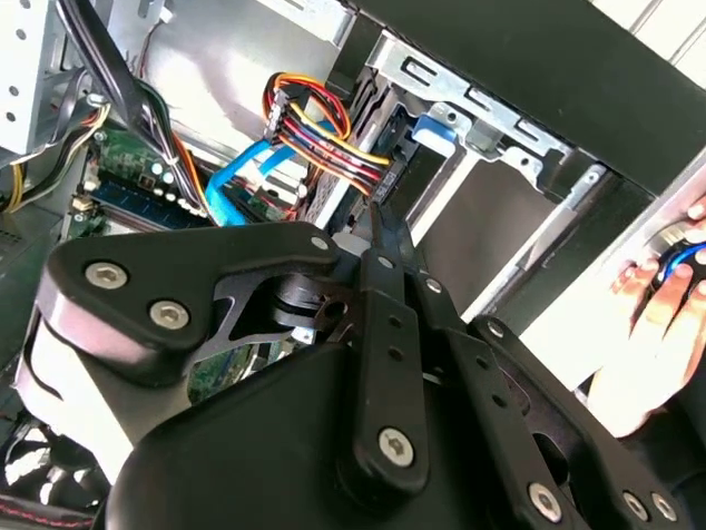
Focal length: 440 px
- camera depth of pixel (257, 389): 7.3 centimeters
- lens-to-pixel (412, 84) distance: 14.7 centimeters
- pixel (366, 389) to pixel (257, 389) dist: 1.8 centimeters
- closer one (pixel (663, 418), pixel (276, 128)): pixel (276, 128)
- depth reading for pixel (303, 298): 11.8 centimeters
- pixel (366, 389) depth (from camera): 7.4 centimeters
